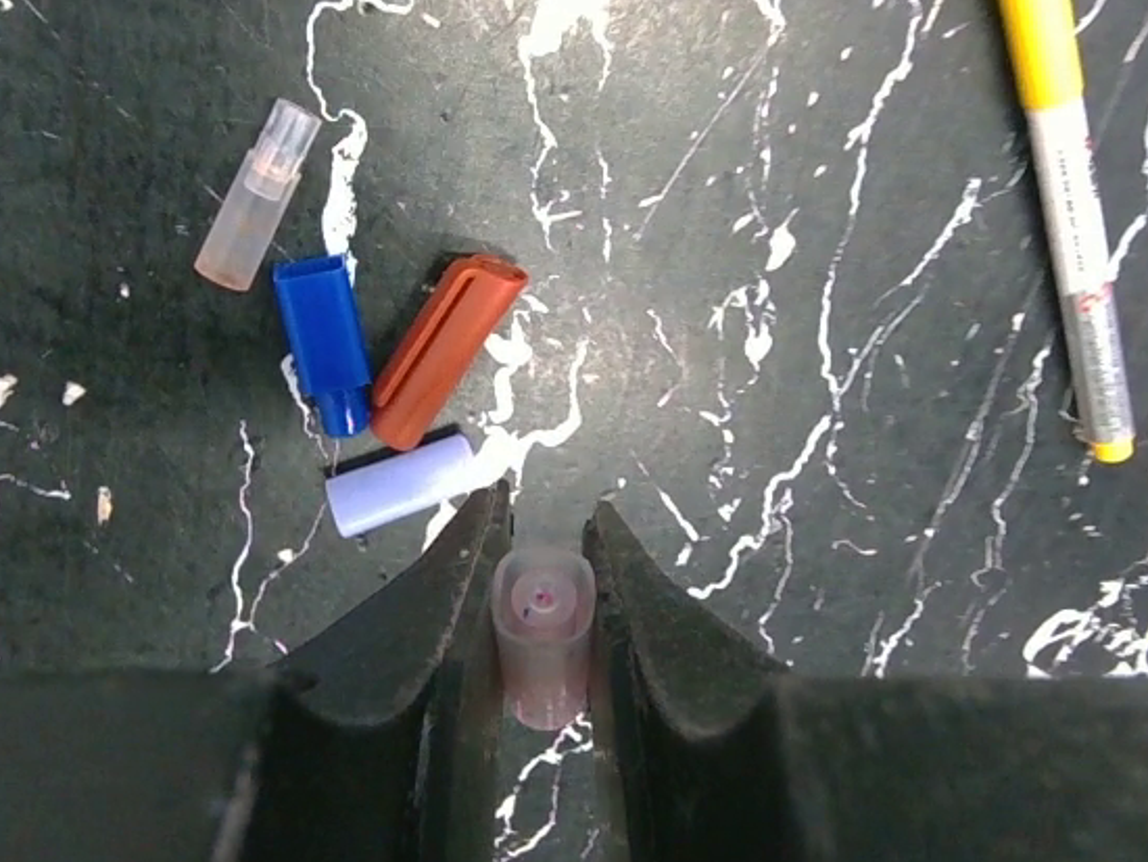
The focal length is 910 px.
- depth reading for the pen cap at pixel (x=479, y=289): 7 inches
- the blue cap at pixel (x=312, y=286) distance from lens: 6 inches
